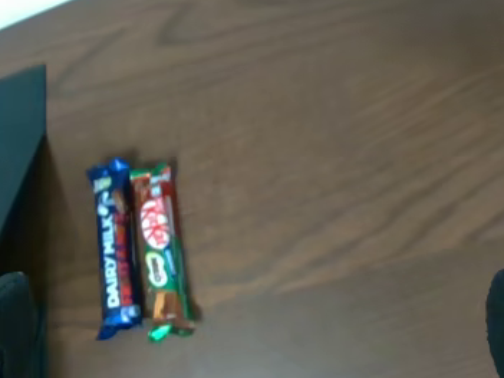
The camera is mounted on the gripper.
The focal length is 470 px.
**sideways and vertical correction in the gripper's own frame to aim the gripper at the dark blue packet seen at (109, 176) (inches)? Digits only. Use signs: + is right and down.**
-5.1, 5.1

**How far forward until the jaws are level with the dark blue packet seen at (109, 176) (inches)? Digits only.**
11.3

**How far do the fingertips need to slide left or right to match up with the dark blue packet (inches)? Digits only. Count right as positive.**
-5.1

